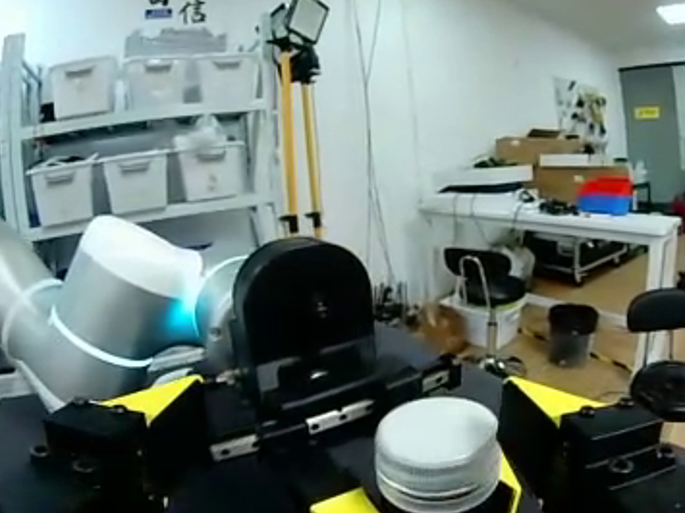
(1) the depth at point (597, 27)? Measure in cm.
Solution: 315.6 cm
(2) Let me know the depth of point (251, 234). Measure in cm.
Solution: 218.2 cm
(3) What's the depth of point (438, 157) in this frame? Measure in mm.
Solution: 2676 mm
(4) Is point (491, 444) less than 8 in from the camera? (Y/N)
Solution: Y
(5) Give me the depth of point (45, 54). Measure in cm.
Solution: 145.1 cm
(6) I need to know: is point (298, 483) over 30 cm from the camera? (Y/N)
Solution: N
